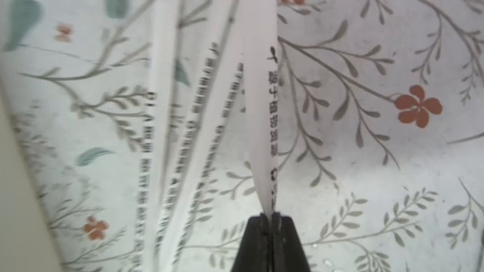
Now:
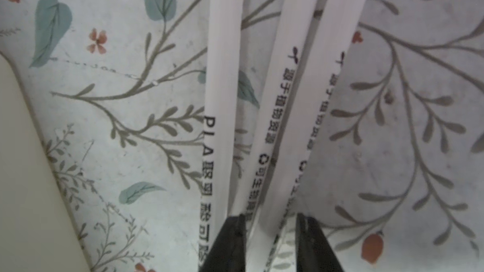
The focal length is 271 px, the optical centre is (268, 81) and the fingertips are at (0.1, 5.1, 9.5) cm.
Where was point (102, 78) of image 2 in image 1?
[65, 62]
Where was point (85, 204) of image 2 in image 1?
[45, 168]
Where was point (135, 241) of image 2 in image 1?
[88, 197]
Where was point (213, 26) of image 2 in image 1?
[156, 26]
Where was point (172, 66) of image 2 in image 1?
[124, 54]
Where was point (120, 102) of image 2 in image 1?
[80, 82]
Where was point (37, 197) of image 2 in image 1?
[2, 160]
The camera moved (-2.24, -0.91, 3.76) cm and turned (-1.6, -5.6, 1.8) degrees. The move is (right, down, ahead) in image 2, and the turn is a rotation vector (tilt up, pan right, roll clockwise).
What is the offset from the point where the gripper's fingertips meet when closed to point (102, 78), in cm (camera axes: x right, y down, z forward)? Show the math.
Match in image 1: (65, 62)
Lens distortion: small, but non-square pixels can throw off triangulation
Estimated depth: about 11.8 cm
Right of the camera = (x - centre x) * depth / focal length = (102 - 268) * 11.8 / 271 = -7.2 cm
Down from the camera = (y - centre y) * depth / focal length = (78 - 81) * 11.8 / 271 = -0.1 cm
Offset = (right, down, depth) - fingertips = (-7.2, -0.1, 11.8) - (0.1, 5.1, 9.5) = (-7.3, -5.2, 2.3) cm
Between the fingers? no
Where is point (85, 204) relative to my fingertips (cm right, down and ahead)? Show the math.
Match in image 1: (45, 168)
Lens distortion: small
With the camera's turn undone = (45, 168) rotated by (1.6, 5.6, -1.8) degrees = (90, 160)
Parallax in y = 160 - 204 = -44 px
Pixels from centre = 160 - 81 = 79 px
Depth = (focal length * move down - pixels from centre * move ahead) / parallax = (271 * (-0.91) - 79 * 3.76) / (-44) = (-246.61 - 297.04) / (-44) = -543.65 / (-44) = 12.4 cm
Right of the camera: about -8.4 cm
Down from the camera: about 5.3 cm
Offset = (right, down, depth) - fingertips = (-8.4, 5.3, 12.4) - (0.1, 5.1, 9.5) = (-8.5, 0.2, 2.9) cm
Between the fingers? no
